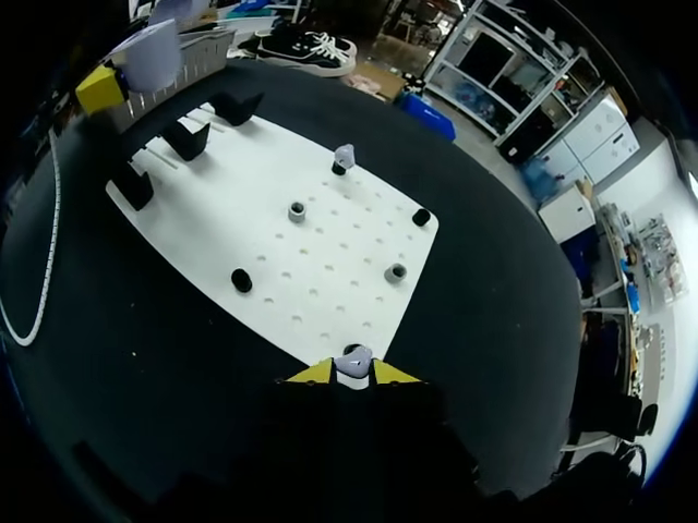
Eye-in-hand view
For this photo, is the spot at pixel (215, 128) or the spot at pixel (544, 198) closer to the camera?
[A] the spot at pixel (215, 128)
[B] the spot at pixel (544, 198)
A
The spot at pixel (526, 398) — depth?
[A] 17.2 cm
[B] 4.5 cm
[C] 11.0 cm
[D] 7.0 cm
A
Depth of the spot at pixel (227, 441) from the viewer?
[A] 10.0 cm
[B] 4.8 cm
[C] 43.3 cm
[D] 20.8 cm
A
Is the spot at pixel (193, 146) nearer to the camera than the spot at pixel (448, 109), or the other way round?
[A] the spot at pixel (193, 146)
[B] the spot at pixel (448, 109)
A
Where along the depth axis is the spot at pixel (324, 236), counting from the camera?
[A] 26.5 cm
[B] 15.7 cm
B
How much is the distance from the spot at pixel (324, 236) to the spot at pixel (544, 198)?
[A] 546.6 cm
[B] 299.2 cm
B
